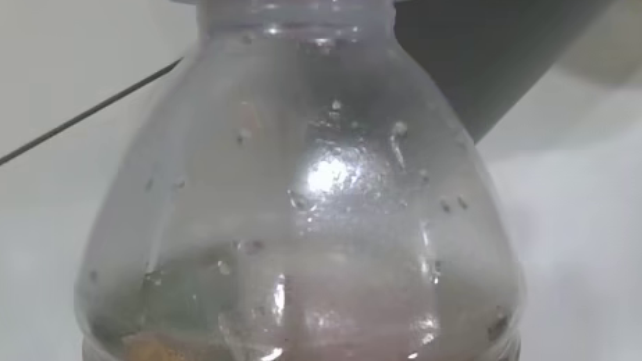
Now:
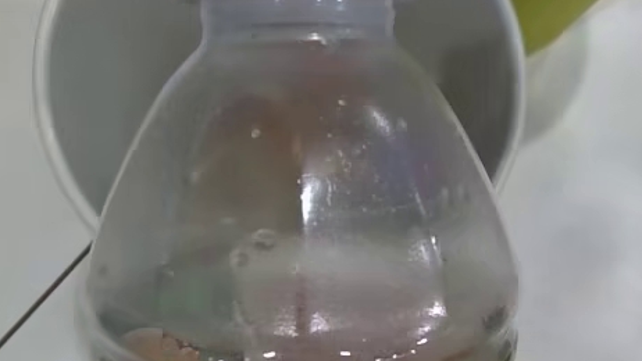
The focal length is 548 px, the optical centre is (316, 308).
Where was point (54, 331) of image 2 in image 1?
[104, 147]
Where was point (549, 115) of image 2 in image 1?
out of view
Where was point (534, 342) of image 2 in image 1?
[625, 298]
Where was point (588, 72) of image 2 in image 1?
out of view
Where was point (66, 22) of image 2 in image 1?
out of view
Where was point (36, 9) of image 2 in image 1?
out of view
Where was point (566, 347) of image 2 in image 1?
out of view
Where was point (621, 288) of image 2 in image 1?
out of view
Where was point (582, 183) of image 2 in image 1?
out of view
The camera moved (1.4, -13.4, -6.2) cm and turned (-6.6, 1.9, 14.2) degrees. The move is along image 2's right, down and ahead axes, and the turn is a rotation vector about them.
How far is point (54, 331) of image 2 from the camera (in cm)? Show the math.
Match in image 1: (104, 147)
Lens distortion: small
Without the rotation = (104, 147) rotated by (6.6, -1.9, -14.2) degrees = (32, 137)
Disparity in y = 137 - 331 = -194 px
Pixels from centre = 137 - 308 = -171 px
Depth = (focal length · move down - pixels from centre · move ahead) / disparity = (548 · (-13.4) - (-171) · (-6.2)) / (-194) = (-7343.2 - 1060.2) / (-194) = -8403.4 / (-194) = 43.3 cm
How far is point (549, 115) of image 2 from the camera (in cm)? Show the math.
Match in image 1: out of view, so can't triangulate
Depth by eye ≈ 47.4 cm
